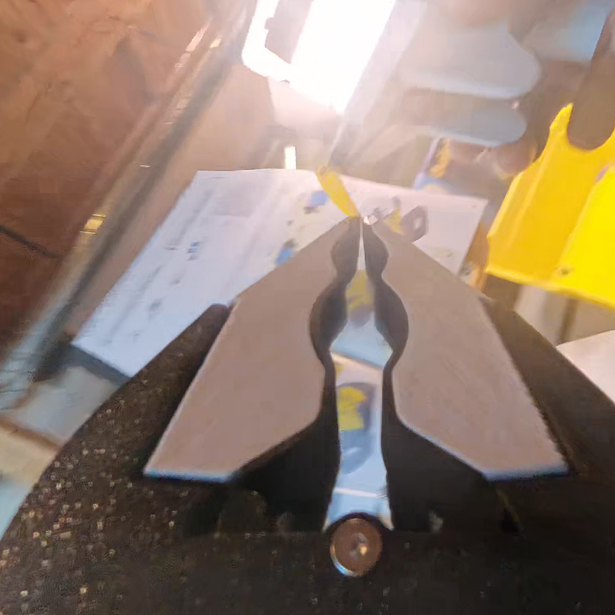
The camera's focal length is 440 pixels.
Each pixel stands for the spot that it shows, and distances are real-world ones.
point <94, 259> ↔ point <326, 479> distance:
3441 millimetres.
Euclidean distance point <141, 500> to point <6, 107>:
3619 millimetres.
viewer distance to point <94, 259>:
3204 millimetres.
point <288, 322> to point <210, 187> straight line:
564 millimetres.
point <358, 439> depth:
354 millimetres.
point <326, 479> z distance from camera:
81 millimetres.
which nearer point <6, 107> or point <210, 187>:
Point <210, 187>.
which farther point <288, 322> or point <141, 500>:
Point <288, 322>.
